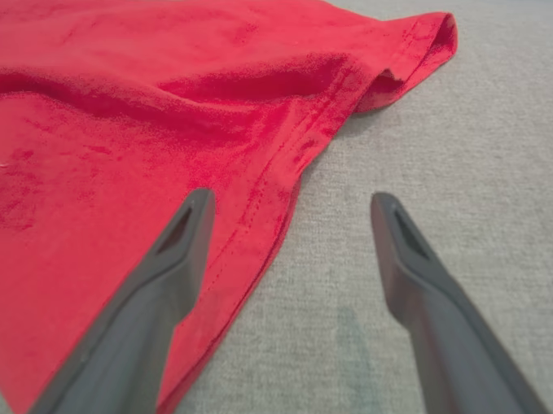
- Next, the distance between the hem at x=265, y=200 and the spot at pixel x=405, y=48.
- 141 millimetres.
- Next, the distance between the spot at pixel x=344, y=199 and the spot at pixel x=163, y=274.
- 99 millimetres.
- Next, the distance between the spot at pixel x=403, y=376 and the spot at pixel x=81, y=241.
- 122 millimetres.
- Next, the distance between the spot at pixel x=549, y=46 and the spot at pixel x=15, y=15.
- 357 millimetres.
